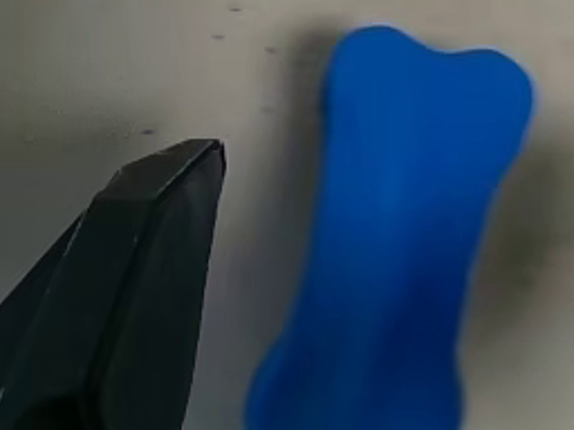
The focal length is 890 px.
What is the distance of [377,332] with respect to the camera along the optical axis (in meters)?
0.14

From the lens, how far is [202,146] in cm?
12.2

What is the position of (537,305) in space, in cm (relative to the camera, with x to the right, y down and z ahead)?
(3.9, 1.4, 13.7)

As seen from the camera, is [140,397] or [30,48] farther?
[30,48]

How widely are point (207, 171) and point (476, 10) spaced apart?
0.06 m

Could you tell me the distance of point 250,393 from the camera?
14.1 centimetres

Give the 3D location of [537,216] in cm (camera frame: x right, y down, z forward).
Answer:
(4.0, 0.0, 13.9)

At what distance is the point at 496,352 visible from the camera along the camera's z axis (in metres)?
0.14

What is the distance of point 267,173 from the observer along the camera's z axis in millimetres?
145

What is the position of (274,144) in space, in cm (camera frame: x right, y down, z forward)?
(-0.2, -1.2, 14.5)

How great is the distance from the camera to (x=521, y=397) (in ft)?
0.45

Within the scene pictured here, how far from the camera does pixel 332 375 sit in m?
0.14

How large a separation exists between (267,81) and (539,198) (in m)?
0.05

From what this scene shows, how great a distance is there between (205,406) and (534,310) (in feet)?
0.18

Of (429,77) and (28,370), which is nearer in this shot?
(28,370)

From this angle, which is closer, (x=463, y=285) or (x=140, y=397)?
(x=140, y=397)

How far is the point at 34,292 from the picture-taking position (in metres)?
0.09

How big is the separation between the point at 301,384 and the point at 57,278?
0.05 metres

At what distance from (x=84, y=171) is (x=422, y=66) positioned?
2.25 inches

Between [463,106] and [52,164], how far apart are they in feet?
0.22

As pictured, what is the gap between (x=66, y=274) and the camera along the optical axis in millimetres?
93
